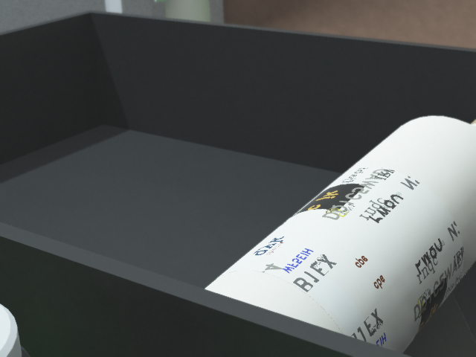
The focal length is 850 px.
Seen from the camera, the spot at pixel column 143, row 355 lies at a depth of 330 mm.
Of the spot at pixel column 471, row 9 and the spot at pixel column 428, row 329, the lower depth value goes to the spot at pixel column 428, row 329.
The spot at pixel column 320, row 25 is farther from the camera than the spot at pixel column 335, row 276 by 4021 mm.
Weighing the spot at pixel column 441, row 253 against the spot at pixel column 129, row 284 for camera distance, the nearer is the spot at pixel column 129, row 284.
The actual distance between the spot at pixel column 471, row 9 and the spot at pixel column 143, row 355 is close to 3703 mm.
